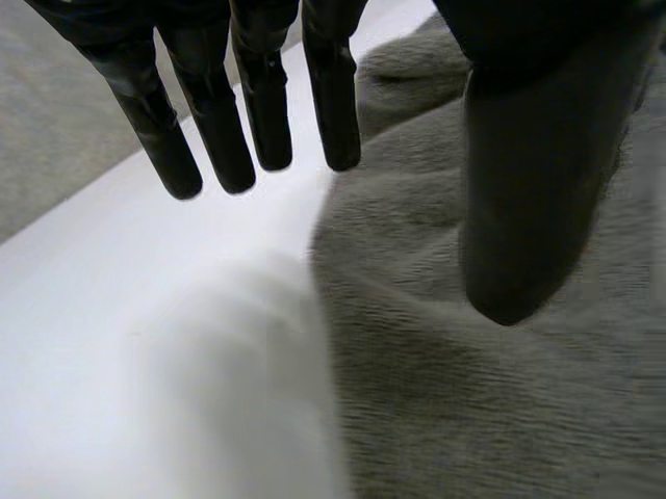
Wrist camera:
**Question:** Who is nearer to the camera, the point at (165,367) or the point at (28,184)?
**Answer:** point at (165,367)

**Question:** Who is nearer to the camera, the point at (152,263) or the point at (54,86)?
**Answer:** point at (152,263)

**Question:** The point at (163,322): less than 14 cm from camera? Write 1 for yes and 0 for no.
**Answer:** 0

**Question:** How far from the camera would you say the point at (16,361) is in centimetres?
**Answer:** 32.1

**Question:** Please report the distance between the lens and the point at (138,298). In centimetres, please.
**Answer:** 33.7

